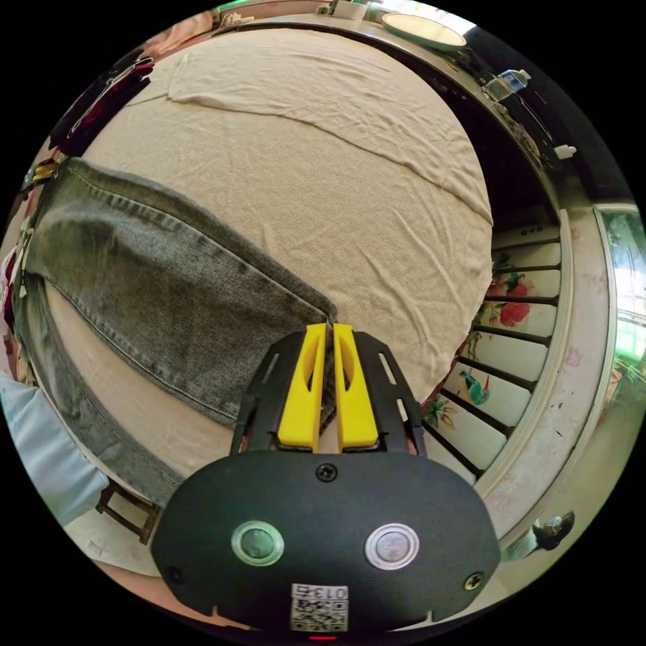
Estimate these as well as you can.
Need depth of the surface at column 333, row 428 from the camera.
approx. 7.9 in
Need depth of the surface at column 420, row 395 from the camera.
approx. 8.2 in
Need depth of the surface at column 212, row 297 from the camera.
approx. 5.9 in
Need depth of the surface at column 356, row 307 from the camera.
approx. 7.1 in
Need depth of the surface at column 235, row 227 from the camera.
approx. 5.9 in
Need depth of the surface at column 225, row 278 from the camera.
approx. 5.9 in
